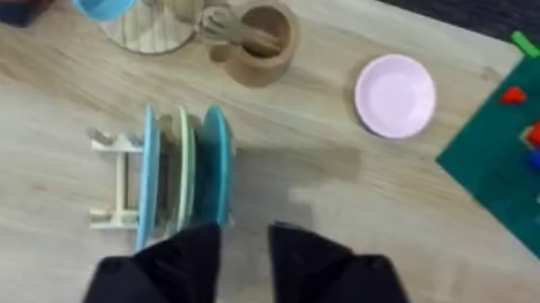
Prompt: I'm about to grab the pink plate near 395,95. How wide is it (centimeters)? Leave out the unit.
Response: 8.0

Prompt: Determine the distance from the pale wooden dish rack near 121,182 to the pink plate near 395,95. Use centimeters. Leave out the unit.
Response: 26.8

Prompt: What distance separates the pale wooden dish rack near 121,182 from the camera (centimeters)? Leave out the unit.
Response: 37.4

